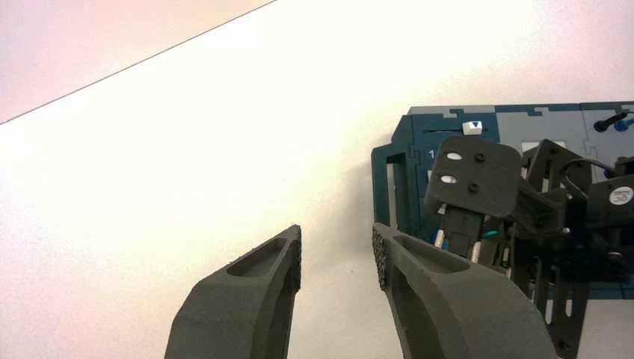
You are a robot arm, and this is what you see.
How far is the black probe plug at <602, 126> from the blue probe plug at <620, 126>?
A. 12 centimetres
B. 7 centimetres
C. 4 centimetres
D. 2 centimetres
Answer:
D.
